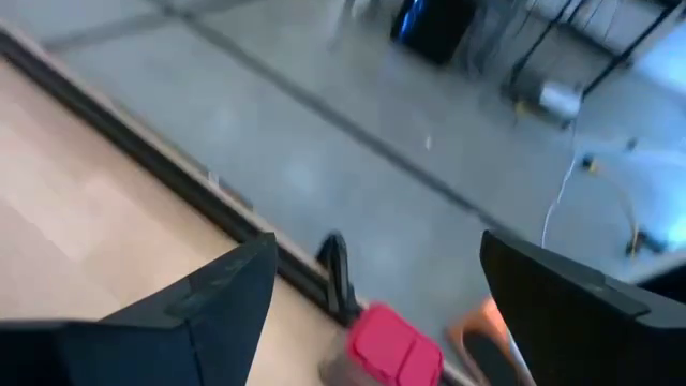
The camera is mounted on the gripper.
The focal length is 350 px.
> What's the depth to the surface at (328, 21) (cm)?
251 cm
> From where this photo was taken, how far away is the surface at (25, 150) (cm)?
33 cm
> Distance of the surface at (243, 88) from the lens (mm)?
1794 mm
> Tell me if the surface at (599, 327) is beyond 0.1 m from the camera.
no
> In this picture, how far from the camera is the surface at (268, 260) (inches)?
4 in
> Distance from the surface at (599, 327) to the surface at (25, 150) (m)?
0.45 m
